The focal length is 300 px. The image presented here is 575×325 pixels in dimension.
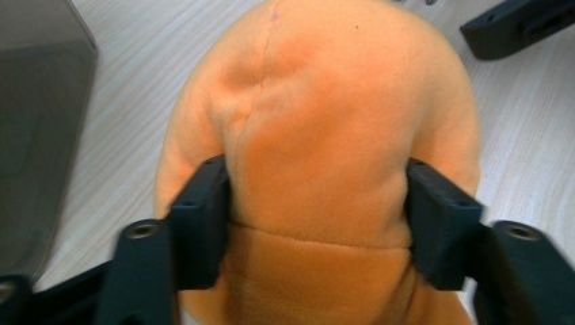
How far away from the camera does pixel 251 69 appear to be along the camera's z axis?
0.287ft

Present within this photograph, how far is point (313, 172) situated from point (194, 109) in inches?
1.87

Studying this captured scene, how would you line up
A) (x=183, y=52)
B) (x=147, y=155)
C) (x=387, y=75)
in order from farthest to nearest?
(x=183, y=52), (x=147, y=155), (x=387, y=75)

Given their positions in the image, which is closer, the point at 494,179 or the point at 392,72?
the point at 392,72

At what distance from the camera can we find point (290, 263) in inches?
3.28

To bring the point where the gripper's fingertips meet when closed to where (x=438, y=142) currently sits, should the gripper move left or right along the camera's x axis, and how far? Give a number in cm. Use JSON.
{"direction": "right", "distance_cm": 4.0}

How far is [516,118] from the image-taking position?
18.0 centimetres

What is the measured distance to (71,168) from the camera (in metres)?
0.18

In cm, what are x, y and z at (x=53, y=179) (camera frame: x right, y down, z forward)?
(-13.6, 1.0, 16.9)

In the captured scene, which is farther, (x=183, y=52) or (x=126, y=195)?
(x=183, y=52)

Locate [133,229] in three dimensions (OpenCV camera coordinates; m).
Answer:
(-0.034, 0.015, 0.065)

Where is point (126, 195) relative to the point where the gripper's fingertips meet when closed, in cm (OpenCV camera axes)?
(-10.4, 1.2, 5.8)

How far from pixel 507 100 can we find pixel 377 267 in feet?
0.56

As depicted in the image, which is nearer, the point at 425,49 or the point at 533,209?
the point at 425,49

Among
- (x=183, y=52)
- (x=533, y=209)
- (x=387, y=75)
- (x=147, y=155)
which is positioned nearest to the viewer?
(x=387, y=75)

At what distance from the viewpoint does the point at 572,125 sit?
174mm

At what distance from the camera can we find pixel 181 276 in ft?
0.23

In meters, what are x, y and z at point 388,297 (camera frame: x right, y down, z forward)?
(0.029, 0.038, 0.083)

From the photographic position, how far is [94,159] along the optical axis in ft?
0.61

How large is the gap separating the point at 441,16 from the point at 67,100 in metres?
0.27

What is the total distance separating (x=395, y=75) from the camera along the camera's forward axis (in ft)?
0.27

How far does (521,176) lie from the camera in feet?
0.53

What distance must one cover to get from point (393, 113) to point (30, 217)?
189 mm

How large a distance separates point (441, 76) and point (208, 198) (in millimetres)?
77

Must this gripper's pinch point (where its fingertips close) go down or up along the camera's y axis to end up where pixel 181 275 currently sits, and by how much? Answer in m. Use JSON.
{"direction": "down", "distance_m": 0.020}

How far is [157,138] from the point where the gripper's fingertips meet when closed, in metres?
0.12
